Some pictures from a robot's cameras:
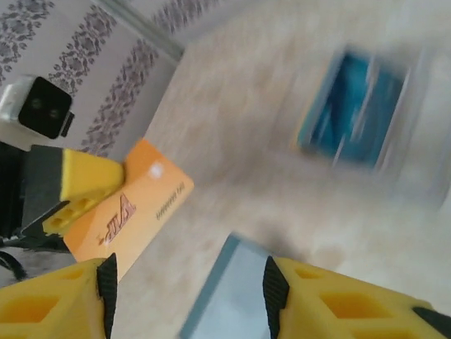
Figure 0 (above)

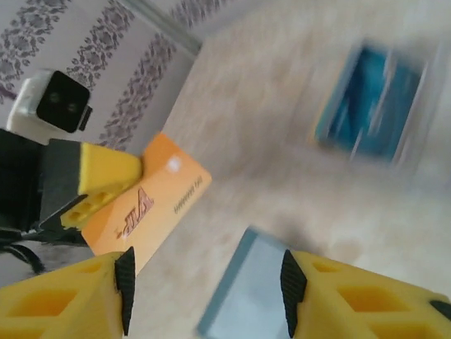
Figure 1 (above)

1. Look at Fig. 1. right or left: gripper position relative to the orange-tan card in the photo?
Right
